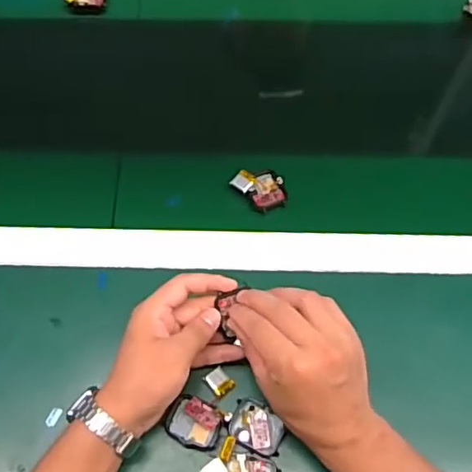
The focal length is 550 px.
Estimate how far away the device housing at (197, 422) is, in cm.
45.1
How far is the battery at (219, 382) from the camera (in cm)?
46.9
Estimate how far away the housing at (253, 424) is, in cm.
44.9
